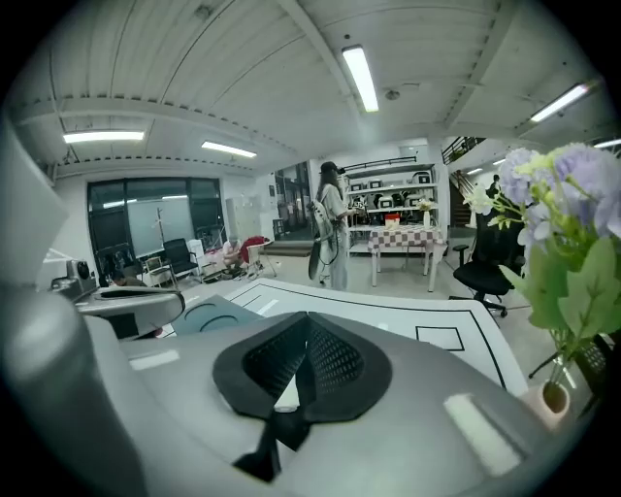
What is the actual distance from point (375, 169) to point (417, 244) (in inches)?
75.22

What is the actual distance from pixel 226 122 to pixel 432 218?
183.70 inches

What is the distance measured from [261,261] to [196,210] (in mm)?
2471

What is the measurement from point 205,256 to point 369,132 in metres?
5.108

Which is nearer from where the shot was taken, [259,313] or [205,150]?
[259,313]

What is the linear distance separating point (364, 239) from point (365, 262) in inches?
55.76

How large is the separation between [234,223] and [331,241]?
11.285ft

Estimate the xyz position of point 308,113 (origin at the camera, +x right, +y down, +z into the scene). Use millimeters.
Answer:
(-21, -2376, 2154)

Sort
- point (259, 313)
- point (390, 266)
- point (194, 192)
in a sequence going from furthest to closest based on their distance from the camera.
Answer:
1. point (194, 192)
2. point (390, 266)
3. point (259, 313)

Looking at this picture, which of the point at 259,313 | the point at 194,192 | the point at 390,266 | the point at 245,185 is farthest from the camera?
the point at 245,185

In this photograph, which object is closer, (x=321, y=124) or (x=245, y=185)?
(x=321, y=124)

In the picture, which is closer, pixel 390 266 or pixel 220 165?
pixel 390 266

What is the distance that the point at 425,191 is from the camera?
8.994 ft

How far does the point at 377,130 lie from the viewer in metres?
2.794

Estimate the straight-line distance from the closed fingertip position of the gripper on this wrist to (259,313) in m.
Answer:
0.358

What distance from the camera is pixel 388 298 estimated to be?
1.252ft

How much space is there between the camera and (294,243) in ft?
15.645

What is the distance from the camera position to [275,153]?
3.669 metres

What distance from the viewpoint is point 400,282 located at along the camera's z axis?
1.893 meters

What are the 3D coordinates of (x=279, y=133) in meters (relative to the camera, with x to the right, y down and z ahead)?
(-0.644, -2.419, 2.756)

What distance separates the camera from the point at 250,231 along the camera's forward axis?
4.304 metres

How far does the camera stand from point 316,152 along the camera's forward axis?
3714 millimetres

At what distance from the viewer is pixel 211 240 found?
154.25 inches

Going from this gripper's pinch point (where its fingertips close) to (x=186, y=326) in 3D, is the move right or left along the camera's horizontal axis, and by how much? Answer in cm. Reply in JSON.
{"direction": "left", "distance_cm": 25.2}

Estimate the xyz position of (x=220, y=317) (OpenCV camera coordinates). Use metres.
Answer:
(-0.193, 0.163, 0.272)

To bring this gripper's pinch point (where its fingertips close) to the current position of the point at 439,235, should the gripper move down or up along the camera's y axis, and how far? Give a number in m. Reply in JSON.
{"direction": "up", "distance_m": 0.143}

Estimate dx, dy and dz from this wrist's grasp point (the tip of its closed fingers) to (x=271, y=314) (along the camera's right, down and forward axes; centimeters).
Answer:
(-10.1, 15.1, 27.9)
